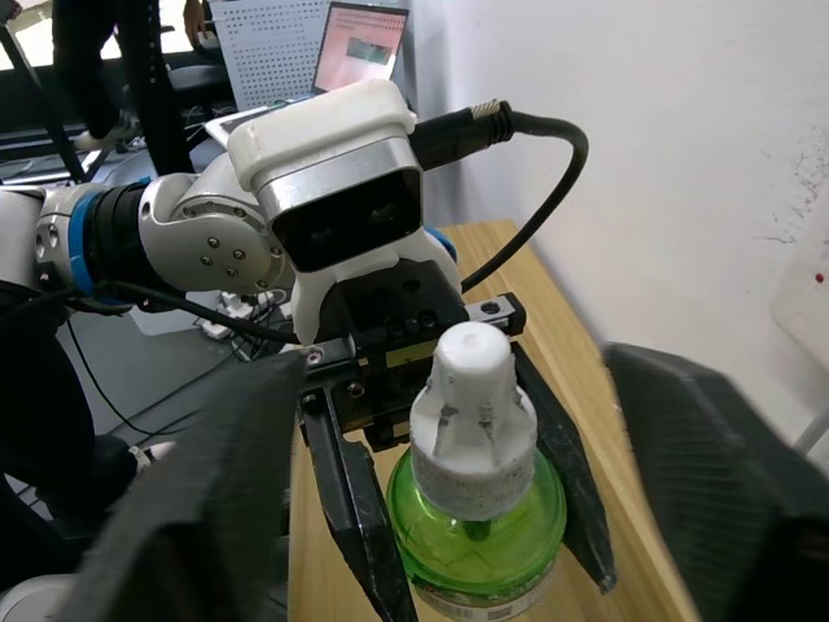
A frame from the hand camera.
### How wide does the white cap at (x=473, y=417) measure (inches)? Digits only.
1.0

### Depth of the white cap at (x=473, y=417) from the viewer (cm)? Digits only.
10.0

